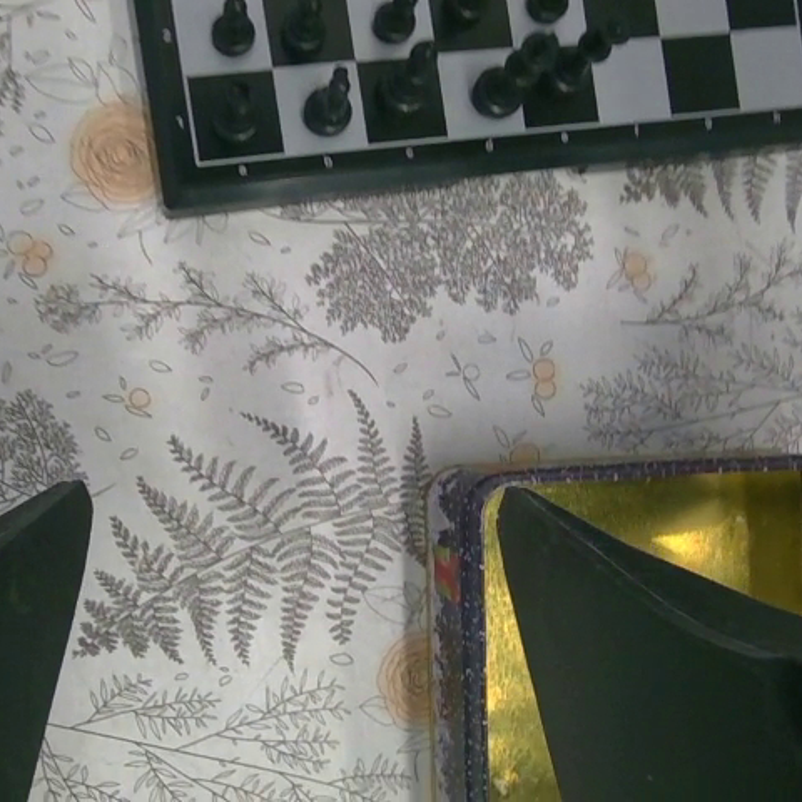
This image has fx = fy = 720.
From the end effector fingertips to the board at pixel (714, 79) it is 26.7cm.
